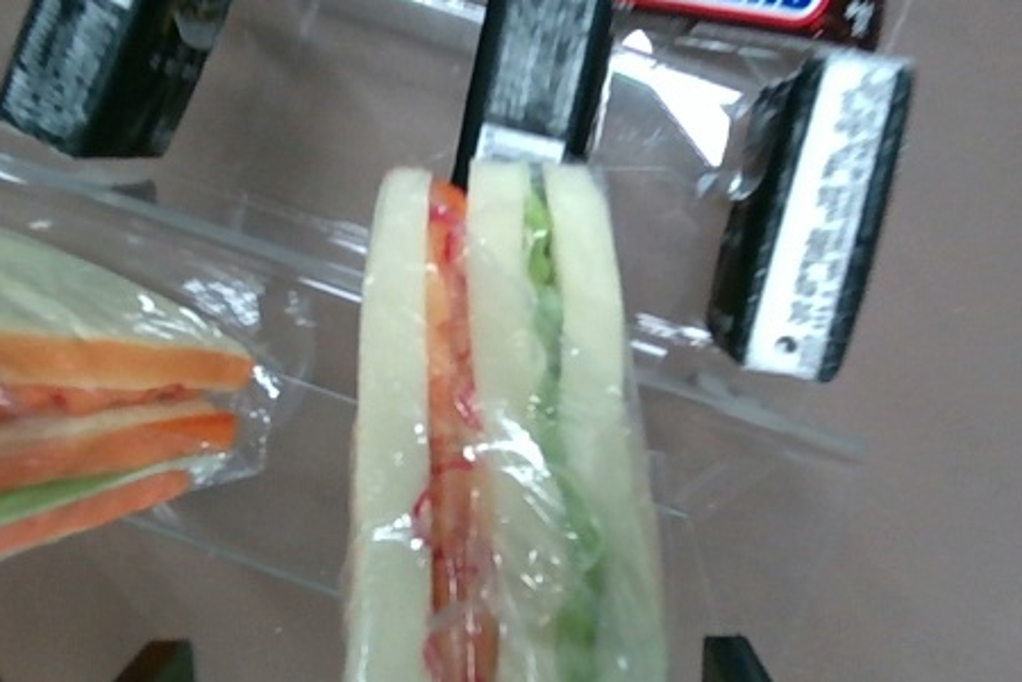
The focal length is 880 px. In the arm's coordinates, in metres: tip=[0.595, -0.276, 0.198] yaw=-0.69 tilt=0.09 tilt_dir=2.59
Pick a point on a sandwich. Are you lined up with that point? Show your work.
Sandwich: pixel (503, 576)
Going straight down, the gripper lands at: (456, 647)
Offset right in the picture ≈ 0.011 m
Offset up in the picture ≈ 0.022 m
Picture right, in the arm's axes = (cos(yaw), sin(yaw)) = (cos(-0.69), sin(-0.69)) = (0.771, -0.637)
Picture up, in the arm's axes = (-sin(yaw), cos(yaw)) = (0.637, 0.771)
Move = offset right * picture right + offset up * picture up = 0.011 * (0.771, -0.637) + 0.022 * (0.637, 0.771) = (0.022, 0.010) m
Target = tip + move = (0.595, -0.276) + (0.022, 0.010) = (0.617, -0.266) m
Distance to move = sqrt(0.022^2 + 0.010^2) = 0.024 m
Lined up (within 0.02 m)? 0.024 >= 0.02, so no
